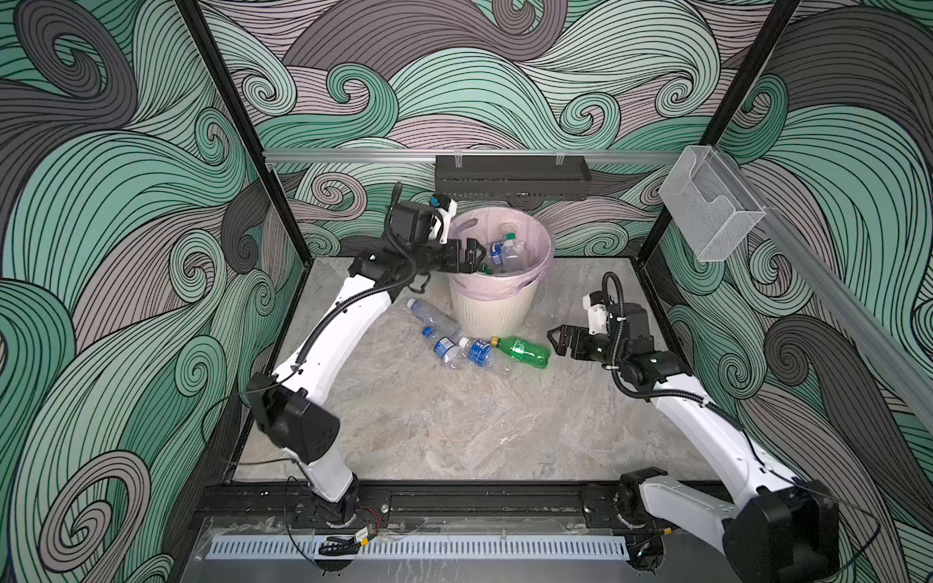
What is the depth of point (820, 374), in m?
0.67
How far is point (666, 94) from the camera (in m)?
0.86
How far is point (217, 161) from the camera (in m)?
0.83
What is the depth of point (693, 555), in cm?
70.3
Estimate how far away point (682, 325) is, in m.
1.06
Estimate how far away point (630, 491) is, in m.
0.66
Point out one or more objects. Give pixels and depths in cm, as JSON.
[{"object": "clear bottle white cap", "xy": [431, 316], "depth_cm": 102.5}, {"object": "white slotted cable duct", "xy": [429, 546], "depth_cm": 71.1}, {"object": "black base rail", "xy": [418, 507], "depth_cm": 76.1}]
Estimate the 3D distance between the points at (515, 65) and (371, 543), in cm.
107.7
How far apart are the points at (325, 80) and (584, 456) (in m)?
1.07
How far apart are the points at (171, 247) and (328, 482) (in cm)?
54.4
